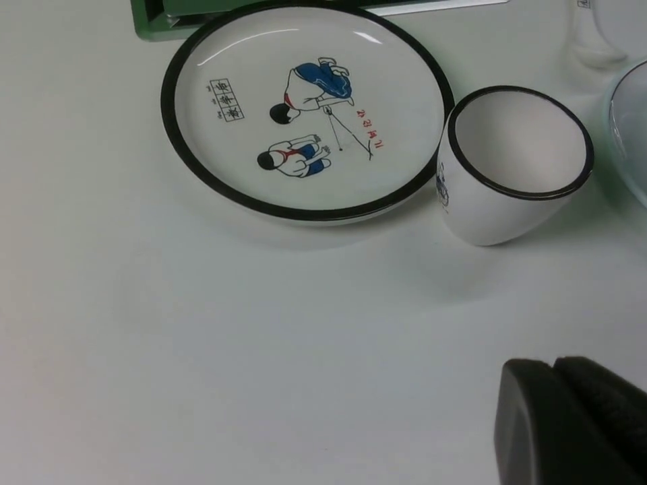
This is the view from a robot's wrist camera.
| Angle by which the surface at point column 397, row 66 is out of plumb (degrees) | 61 |
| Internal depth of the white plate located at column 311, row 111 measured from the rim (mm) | 18 |
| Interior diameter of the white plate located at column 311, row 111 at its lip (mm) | 175 |
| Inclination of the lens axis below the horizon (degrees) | 59 |
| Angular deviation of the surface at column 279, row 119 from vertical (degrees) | 89 |
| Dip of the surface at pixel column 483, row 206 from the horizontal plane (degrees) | 79 |
